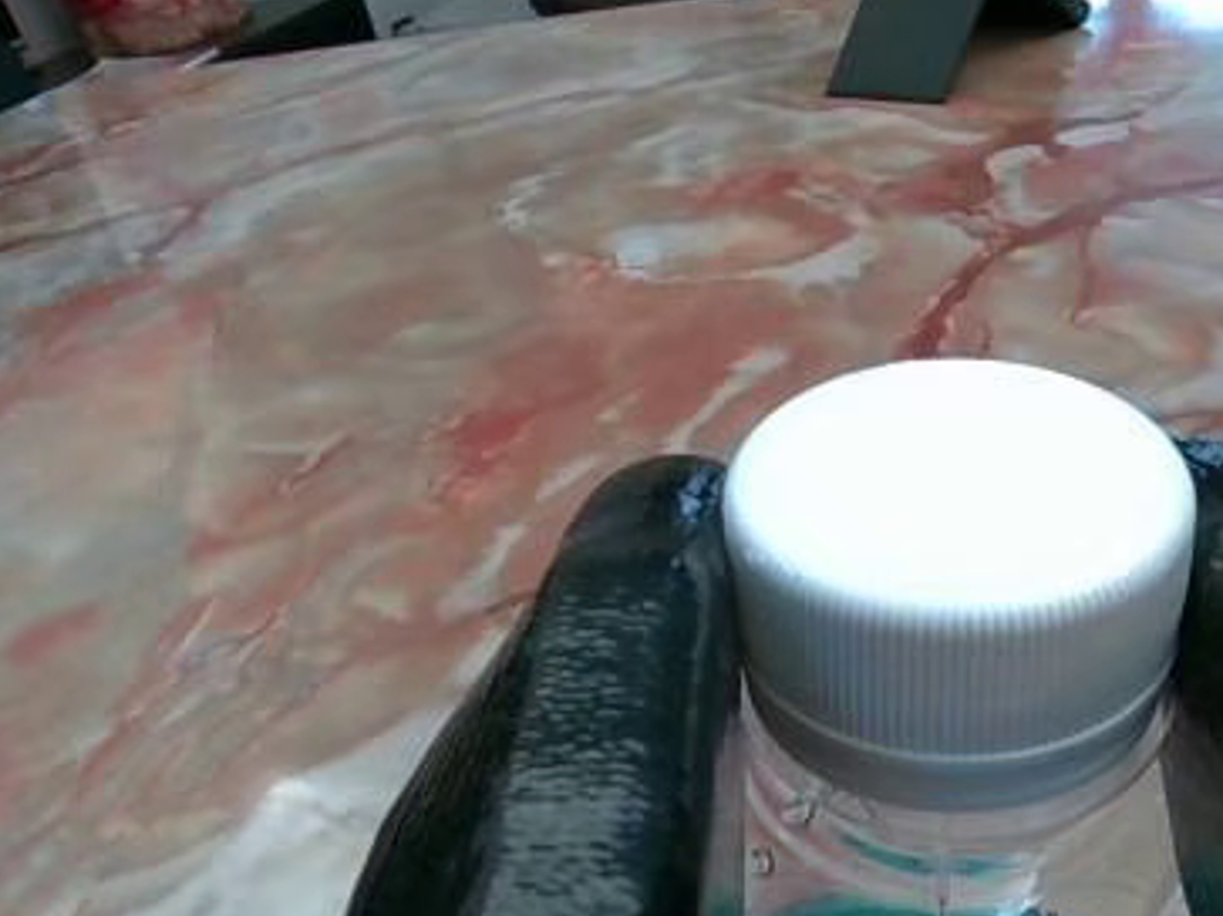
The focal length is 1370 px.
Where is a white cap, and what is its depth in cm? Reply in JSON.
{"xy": [958, 530], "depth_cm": 8.0}
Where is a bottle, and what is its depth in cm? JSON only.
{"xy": [982, 789], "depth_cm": 8.2}
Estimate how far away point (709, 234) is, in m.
0.49
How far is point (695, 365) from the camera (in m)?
0.40
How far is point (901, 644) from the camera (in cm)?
7.6
